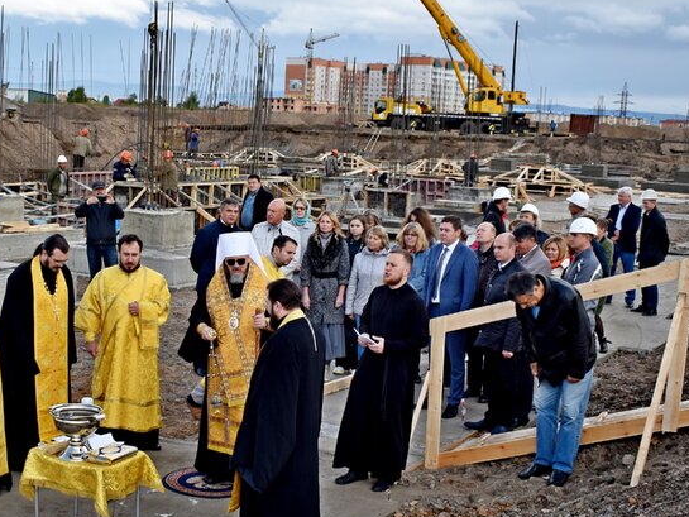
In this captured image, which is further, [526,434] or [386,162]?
[386,162]

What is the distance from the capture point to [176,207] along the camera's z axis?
17.0 meters

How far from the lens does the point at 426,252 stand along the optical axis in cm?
901

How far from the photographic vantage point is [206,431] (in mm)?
6702

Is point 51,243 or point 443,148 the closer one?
point 51,243

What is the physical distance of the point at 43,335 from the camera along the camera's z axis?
22.8 feet

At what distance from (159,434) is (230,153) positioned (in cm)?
3723

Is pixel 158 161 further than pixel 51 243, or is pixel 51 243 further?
pixel 158 161

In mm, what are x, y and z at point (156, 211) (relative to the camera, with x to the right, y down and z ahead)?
(-2735, -680, 15462)

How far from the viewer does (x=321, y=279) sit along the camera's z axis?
876 centimetres

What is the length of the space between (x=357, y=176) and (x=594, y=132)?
895 inches

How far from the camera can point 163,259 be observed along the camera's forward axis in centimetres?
1468

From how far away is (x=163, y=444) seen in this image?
760 cm

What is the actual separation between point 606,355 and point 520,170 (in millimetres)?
23104

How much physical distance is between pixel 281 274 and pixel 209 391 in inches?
44.0

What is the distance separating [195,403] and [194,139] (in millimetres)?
25908

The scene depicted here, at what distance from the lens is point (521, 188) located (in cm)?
2982

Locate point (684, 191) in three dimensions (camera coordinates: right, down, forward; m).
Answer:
(10.91, -2.16, 36.11)

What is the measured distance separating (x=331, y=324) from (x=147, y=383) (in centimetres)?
209

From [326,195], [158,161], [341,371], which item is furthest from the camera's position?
[326,195]

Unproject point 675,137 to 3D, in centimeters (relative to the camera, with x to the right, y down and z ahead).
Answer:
(1504, -554, 5113)

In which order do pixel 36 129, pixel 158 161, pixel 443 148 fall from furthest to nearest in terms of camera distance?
pixel 443 148 → pixel 36 129 → pixel 158 161

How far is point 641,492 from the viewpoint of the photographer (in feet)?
20.4
